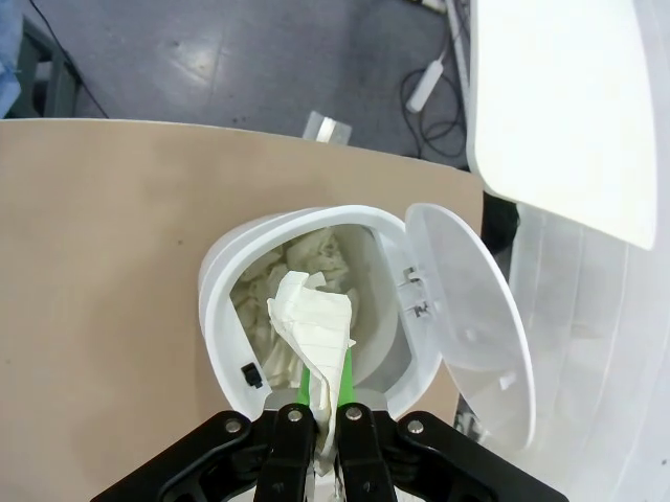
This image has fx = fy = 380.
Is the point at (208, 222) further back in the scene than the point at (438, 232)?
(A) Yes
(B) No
(A) Yes
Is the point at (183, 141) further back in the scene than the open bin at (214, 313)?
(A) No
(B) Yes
(B) Yes
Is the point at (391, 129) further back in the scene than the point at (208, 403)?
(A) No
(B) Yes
(B) Yes
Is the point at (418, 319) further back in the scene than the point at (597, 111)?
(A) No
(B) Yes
(A) No
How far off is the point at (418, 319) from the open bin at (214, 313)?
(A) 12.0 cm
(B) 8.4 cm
(A) 12.0 cm
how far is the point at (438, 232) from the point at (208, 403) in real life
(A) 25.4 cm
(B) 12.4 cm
(A) 25.4 cm
